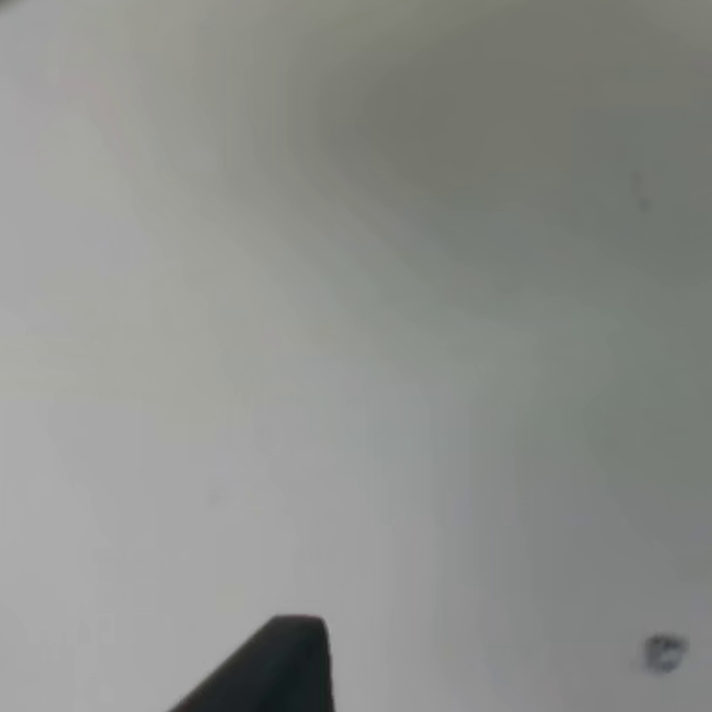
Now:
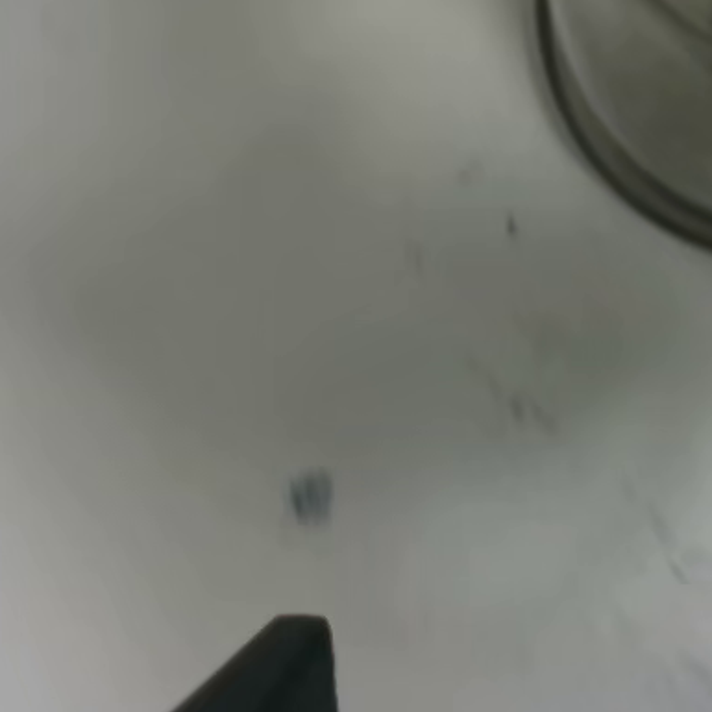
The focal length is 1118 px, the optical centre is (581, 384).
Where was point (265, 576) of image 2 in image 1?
out of view
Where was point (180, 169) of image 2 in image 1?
[612, 366]
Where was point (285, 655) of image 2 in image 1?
on the gripper
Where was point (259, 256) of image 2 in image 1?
[649, 466]
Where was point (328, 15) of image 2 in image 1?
out of view
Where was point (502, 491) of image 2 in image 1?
out of view
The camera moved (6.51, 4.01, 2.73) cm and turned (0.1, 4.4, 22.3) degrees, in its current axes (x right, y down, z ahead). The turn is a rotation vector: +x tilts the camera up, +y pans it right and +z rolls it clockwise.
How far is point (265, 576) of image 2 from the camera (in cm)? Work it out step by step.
In image 1: out of view, so can't triangulate
Estimated depth ~ 21.9 cm
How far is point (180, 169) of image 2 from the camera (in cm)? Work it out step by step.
In image 1: (612, 366)
Lens distortion: small
With the camera's turn undone = (612, 366) rotated by (-0.1, -4.4, -22.3) degrees = (519, 374)
Disparity in x = 519 - 180 = 339 px
Pixels from centre = 519 - 581 = -62 px
Depth = (focal length * move right - pixels from centre * move ahead) / disparity = (1118 * 6.51 - (-62) * 2.73) / 339 = (7278.18 - (-169.26)) / 339 = 7447.44 / 339 = 22.0 cm
